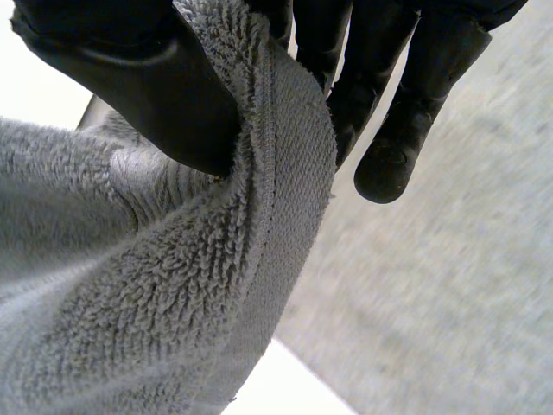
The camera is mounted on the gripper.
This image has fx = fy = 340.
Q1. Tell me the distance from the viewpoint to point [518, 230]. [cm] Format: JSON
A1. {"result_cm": 54.7}

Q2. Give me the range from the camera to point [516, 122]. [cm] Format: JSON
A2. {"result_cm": 55.0}

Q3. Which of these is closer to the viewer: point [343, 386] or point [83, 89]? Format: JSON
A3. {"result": "point [343, 386]"}

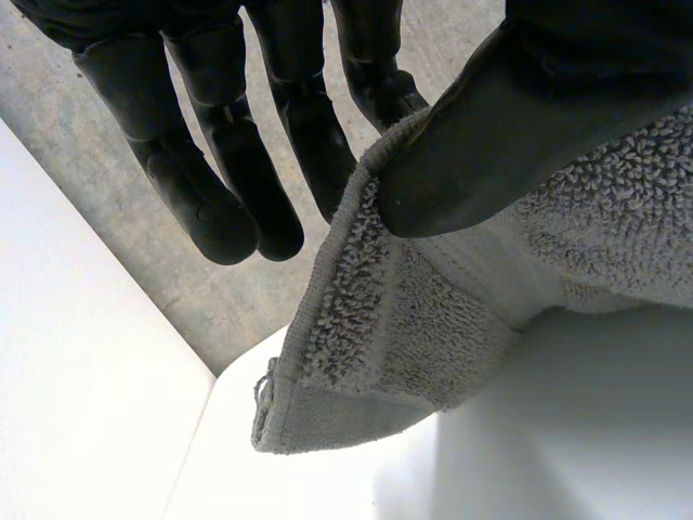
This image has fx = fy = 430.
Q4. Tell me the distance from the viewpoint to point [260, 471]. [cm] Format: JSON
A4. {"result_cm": 37.9}

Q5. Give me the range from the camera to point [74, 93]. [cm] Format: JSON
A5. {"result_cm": 59.0}

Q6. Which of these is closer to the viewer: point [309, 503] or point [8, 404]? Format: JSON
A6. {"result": "point [309, 503]"}

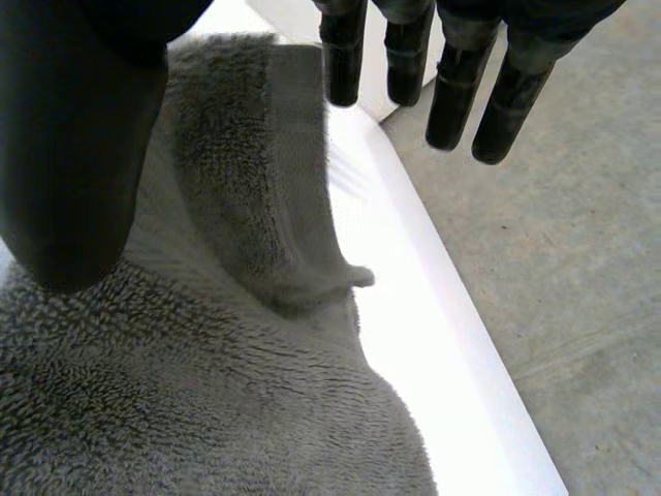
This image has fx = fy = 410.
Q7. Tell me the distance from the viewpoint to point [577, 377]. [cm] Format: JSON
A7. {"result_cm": 52.8}

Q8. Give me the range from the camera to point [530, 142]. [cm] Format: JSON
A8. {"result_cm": 66.4}

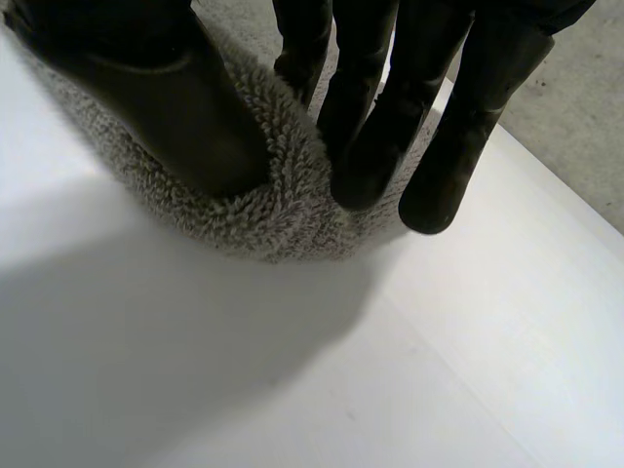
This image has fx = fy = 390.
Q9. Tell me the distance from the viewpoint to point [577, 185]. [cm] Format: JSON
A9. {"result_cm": 56.2}

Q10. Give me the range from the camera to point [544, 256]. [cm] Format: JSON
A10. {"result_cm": 41.6}

